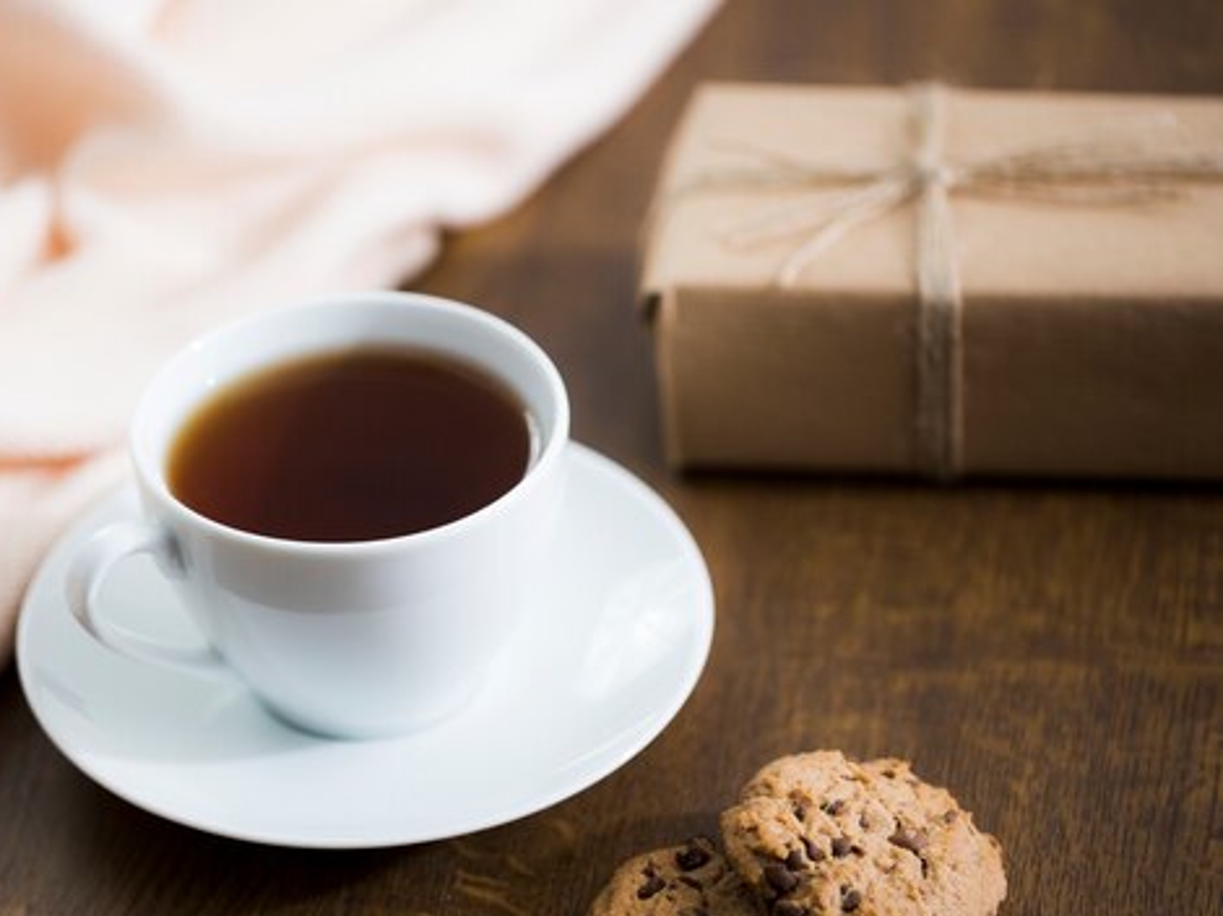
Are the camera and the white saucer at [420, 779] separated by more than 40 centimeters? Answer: Yep
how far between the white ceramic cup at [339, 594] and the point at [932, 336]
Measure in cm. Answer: About 17.0 centimeters apart.
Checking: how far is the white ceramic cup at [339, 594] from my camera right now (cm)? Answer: The camera is 53.6 centimeters from the white ceramic cup at [339, 594].
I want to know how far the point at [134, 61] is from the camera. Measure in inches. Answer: Looks like 27.9 inches.
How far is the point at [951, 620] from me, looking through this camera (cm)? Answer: Depth: 60.4 centimeters.
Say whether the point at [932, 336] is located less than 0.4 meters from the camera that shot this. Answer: Nope
